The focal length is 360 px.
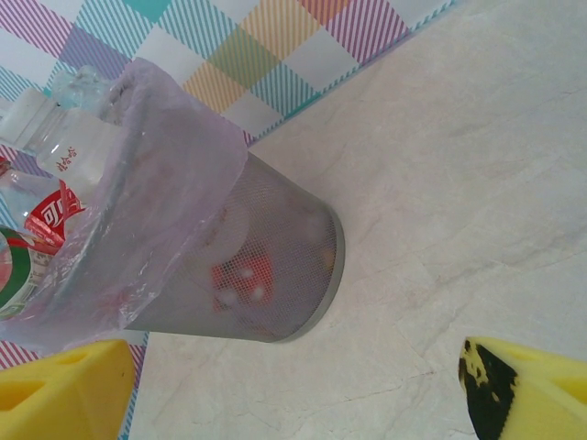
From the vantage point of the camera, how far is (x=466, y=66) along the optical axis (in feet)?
1.335

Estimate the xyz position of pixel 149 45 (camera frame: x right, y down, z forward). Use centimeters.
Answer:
(-22.0, -27.6, 56.1)

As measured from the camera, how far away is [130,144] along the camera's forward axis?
251mm

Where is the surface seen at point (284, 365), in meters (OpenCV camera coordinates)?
(-0.006, 0.182, 0.455)

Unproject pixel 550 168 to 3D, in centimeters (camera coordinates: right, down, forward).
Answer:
(22.5, -4.6, 30.7)

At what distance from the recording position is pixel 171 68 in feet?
1.965

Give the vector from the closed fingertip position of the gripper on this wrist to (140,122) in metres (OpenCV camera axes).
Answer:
(-0.109, -0.107, 0.166)

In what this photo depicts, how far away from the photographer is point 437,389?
12.34 inches

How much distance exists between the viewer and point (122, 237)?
0.833ft

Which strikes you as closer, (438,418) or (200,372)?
(438,418)

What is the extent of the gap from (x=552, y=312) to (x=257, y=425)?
13.99 inches

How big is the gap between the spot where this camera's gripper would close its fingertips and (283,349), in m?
0.393

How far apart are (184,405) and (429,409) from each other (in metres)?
0.422

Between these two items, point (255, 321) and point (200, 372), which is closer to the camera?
point (255, 321)

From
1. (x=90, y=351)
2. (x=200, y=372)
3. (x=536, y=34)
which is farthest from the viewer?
(x=200, y=372)

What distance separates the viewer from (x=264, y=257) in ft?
1.224

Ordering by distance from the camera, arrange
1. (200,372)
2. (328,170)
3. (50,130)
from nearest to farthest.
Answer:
(50,130) < (328,170) < (200,372)

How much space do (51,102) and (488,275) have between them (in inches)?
14.49

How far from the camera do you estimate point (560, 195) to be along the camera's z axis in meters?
0.295

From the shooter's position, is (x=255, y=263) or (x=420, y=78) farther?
(x=420, y=78)

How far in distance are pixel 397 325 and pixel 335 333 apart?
0.081 m

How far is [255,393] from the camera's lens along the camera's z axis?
474 mm

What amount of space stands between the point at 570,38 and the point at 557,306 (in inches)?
9.87

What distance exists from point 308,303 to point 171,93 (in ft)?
0.864

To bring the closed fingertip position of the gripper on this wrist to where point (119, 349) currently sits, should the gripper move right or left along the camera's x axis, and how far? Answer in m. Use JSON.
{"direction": "left", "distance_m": 0.043}

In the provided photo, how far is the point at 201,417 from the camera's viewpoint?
21.28 inches

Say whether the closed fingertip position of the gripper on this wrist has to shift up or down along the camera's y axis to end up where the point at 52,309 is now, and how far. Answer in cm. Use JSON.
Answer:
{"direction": "down", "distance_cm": 2.9}
